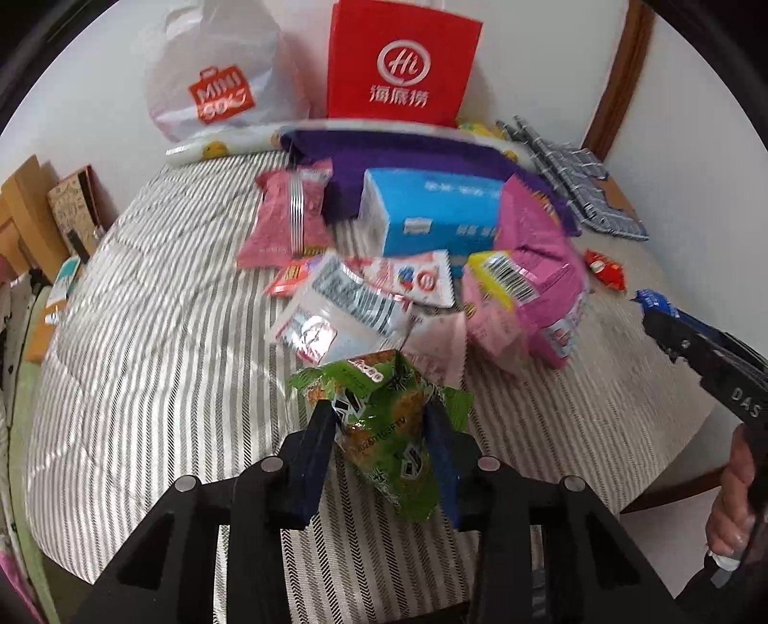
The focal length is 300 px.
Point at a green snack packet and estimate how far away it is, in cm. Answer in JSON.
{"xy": [377, 395], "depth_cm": 11.1}
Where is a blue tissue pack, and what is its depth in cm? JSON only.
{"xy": [412, 211], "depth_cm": 17.7}
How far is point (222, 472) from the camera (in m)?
0.124
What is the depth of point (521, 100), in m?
0.454
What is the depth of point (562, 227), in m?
0.312
